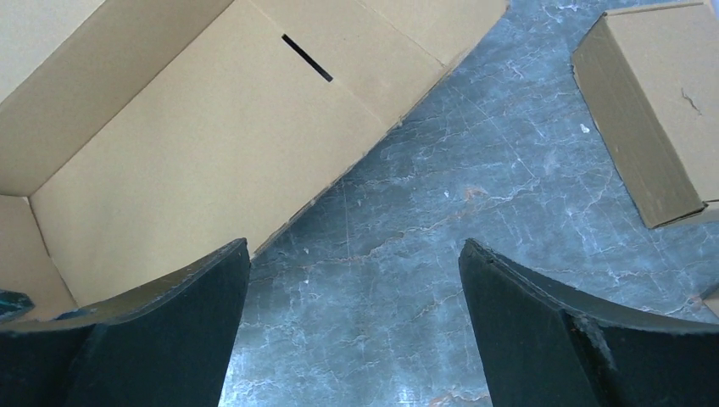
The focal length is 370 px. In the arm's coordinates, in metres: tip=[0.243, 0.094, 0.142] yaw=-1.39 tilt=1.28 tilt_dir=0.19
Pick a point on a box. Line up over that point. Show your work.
Box: at (158, 147)
Spot straight below the gripper: (359, 295)
Error right in the picture ≈ -0.159 m
Error up in the picture ≈ 0.110 m
Picture right, in the arm's axes = (cos(yaw), sin(yaw)) = (cos(-1.39), sin(-1.39)) = (0.180, -0.984)
Picture up, in the arm's axes = (-sin(yaw), cos(yaw)) = (0.984, 0.180)
Move = error right × picture right + error up × picture up = -0.159 × (0.180, -0.984) + 0.110 × (0.984, 0.180) = (0.080, 0.176) m
Goal = tip + move = (0.243, 0.094) + (0.080, 0.176) = (0.323, 0.270) m
Distance to move = √(0.080² + 0.176²) = 0.193 m
Lined up before the move (within 0.02 m)? 0.193 ≥ 0.02, so no
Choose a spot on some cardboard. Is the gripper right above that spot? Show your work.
Cardboard: at (645, 58)
Spot straight below the gripper: (359, 295)
Error right in the picture ≈ 0.230 m
Error up in the picture ≈ 0.178 m
Picture right, in the arm's axes = (cos(yaw), sin(yaw)) = (cos(-1.39), sin(-1.39)) = (0.180, -0.984)
Picture up, in the arm's axes = (-sin(yaw), cos(yaw)) = (0.984, 0.180)
Move = error right × picture right + error up × picture up = 0.230 × (0.180, -0.984) + 0.178 × (0.984, 0.180) = (0.217, -0.194) m
Goal = tip + move = (0.243, 0.094) + (0.217, -0.194) = (0.460, -0.100) m
Distance to move = √(0.217² + (-0.194)²) = 0.291 m
Lined up (within 0.02 m)? 0.291 ≥ 0.02, so no
